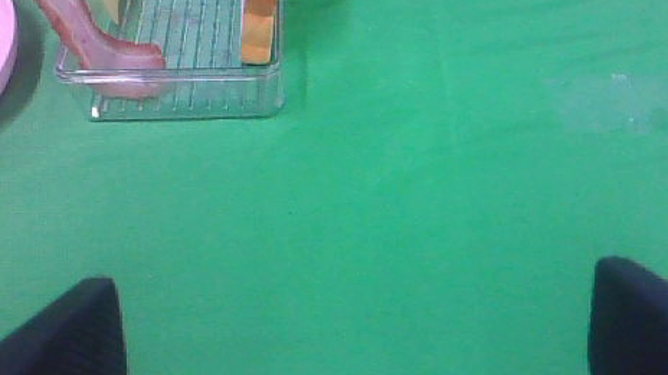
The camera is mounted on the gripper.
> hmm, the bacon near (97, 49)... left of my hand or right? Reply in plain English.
The side of the gripper that the bacon near (97, 49) is on is the left.
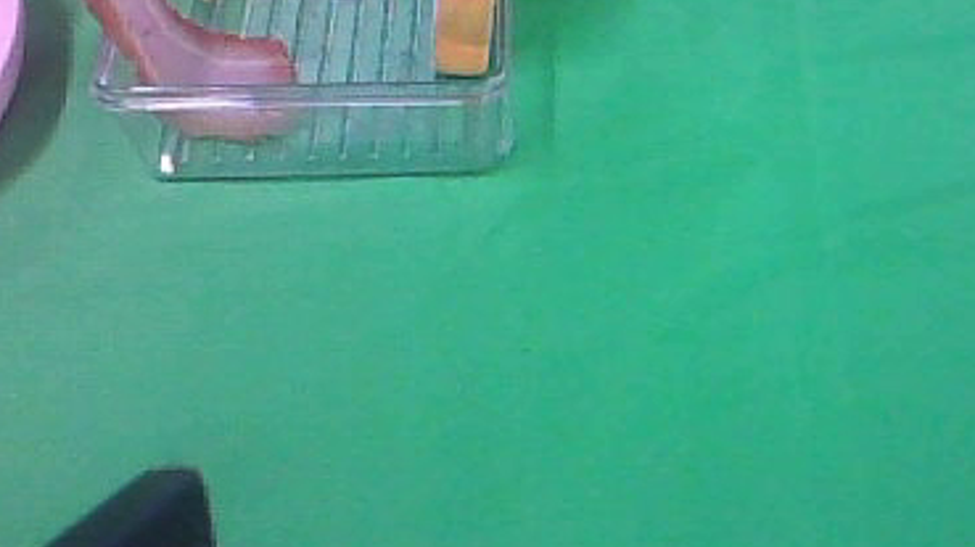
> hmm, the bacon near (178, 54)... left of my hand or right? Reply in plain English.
The side of the gripper that the bacon near (178, 54) is on is the left.
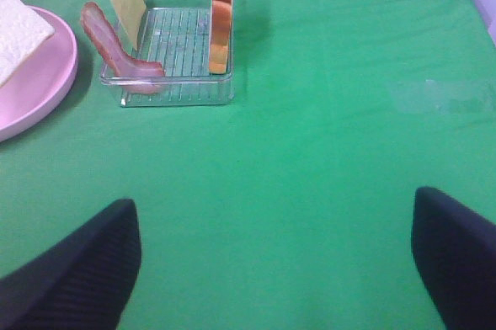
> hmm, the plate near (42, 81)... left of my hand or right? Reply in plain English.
The side of the gripper that the plate near (42, 81) is on is the left.
